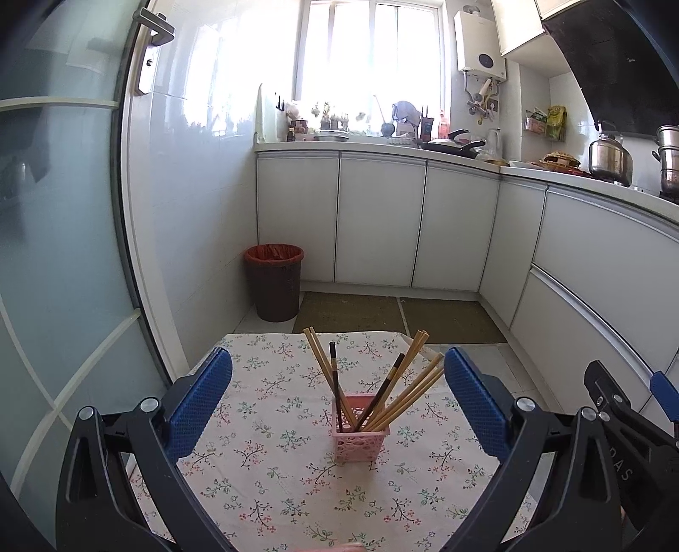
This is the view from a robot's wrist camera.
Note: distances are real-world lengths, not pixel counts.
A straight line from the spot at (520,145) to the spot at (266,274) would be one hundred sixty-three centimetres long.
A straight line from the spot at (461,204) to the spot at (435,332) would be sixty-three centimetres long.
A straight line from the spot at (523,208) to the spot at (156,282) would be one hundred twenty-eight centimetres long.
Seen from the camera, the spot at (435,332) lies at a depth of one hundred twelve centimetres.
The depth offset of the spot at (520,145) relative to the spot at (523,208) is twenty-seven centimetres.
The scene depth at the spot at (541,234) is seventy-eight centimetres.
